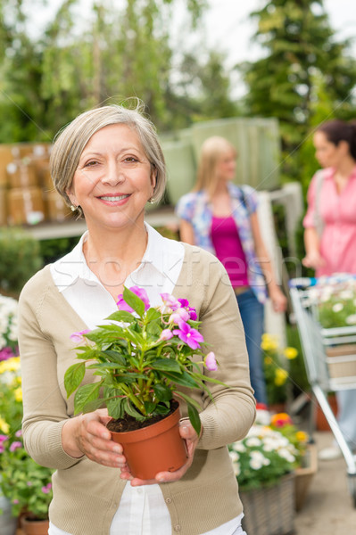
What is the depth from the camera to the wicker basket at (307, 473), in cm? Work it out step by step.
Edge pixels: (316, 446), (294, 502)
Physical span across the view ≈ 26.8 cm
Span in the image = √((316 − 294)² + (502 − 446)²) = 60 px
Focal length ≈ 690 px
Depth = focal length × physical span / span in the image = 690 × 26.8 / 60 = 308.2 cm
